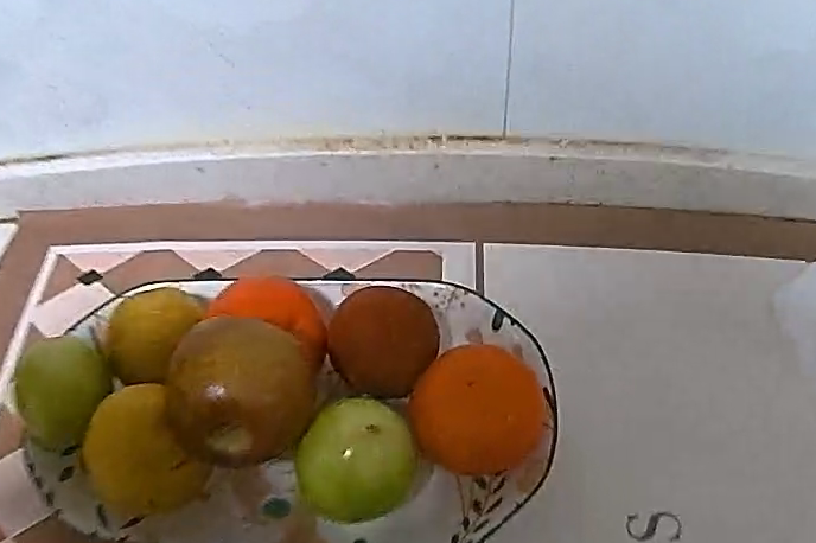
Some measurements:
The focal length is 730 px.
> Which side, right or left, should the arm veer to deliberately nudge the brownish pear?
left
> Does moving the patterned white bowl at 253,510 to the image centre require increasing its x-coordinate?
yes
